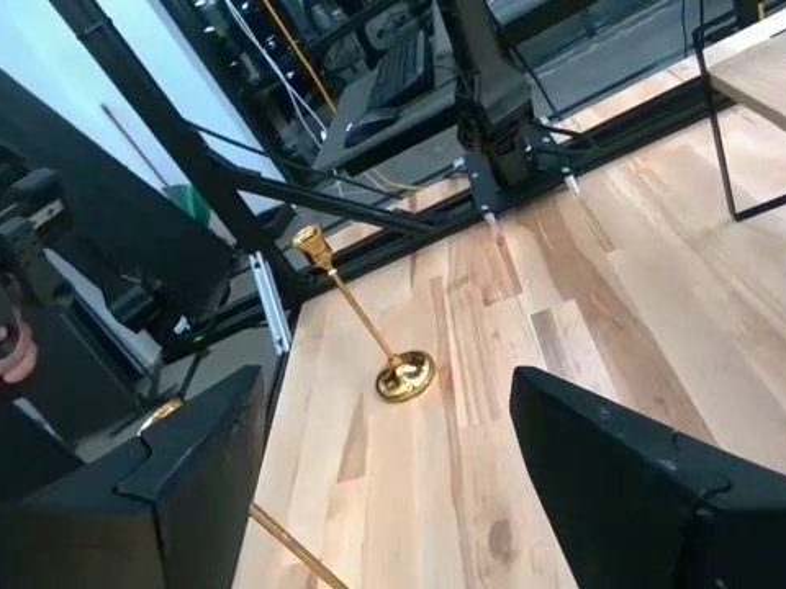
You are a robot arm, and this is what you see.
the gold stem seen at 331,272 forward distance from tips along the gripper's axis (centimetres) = 36.4
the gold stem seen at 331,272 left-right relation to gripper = left
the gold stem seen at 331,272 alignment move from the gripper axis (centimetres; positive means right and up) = [-2.6, -9.6]
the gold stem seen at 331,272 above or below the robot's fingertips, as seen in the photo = above
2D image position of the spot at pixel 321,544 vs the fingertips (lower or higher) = lower
